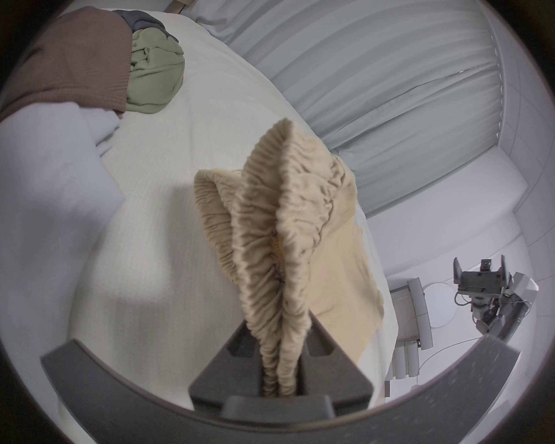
<question>What's the distance to the spot at pixel (190,198) from the camera position?
1. 10.0 centimetres
2. 21.9 centimetres
3. 47.9 centimetres</question>
<answer>1</answer>
<question>What's the distance to the spot at pixel (199,275) from the camera position?
1. 13.2 centimetres
2. 8.5 centimetres</question>
<answer>2</answer>
<question>What's the distance to the spot at pixel (231,126) from the camera position?
1. 6.0 centimetres
2. 12.3 centimetres
3. 17.6 centimetres
4. 8.6 centimetres</question>
<answer>3</answer>
<question>What's the distance to the spot at pixel (231,122) from the camera position?
1. 12.5 centimetres
2. 8.8 centimetres
3. 17.9 centimetres</question>
<answer>3</answer>
<question>What's the distance to the spot at pixel (278,90) from the camera position?
1. 79.8 centimetres
2. 37.4 centimetres</question>
<answer>1</answer>
<question>What's the distance to the spot at pixel (223,294) from the camera position?
1. 4.2 centimetres
2. 42.7 centimetres
3. 19.7 centimetres
4. 9.1 centimetres</question>
<answer>4</answer>
<question>Is distance camera to the spot at pixel (190,255) smaller than 4.1 centimetres?
1. No
2. Yes</question>
<answer>1</answer>
<question>How far is the spot at pixel (278,90) from the spot at pixel (199,275)?
1. 233.5 centimetres
2. 116.1 centimetres
3. 57.7 centimetres</question>
<answer>2</answer>
